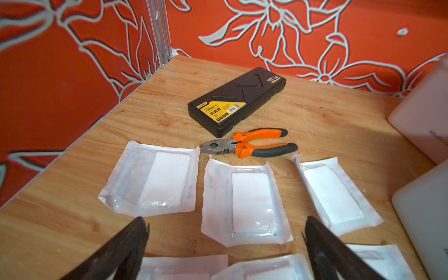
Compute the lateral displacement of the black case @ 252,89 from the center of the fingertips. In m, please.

Maybe 0.059 m to the right.

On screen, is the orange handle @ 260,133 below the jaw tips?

No.

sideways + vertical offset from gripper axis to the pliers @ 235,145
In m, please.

The alignment correction needed for the pliers @ 235,145 in the gripper's frame is 0.014 m to the right and 0.037 m down.

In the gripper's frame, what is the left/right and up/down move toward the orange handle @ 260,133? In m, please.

The gripper should go 0.059 m to the right and 0.033 m down.

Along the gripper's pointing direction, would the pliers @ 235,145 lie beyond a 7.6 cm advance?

Yes

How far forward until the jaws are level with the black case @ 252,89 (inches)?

11.6 in more.

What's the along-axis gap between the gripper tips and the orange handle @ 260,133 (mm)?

Around 184 mm forward.

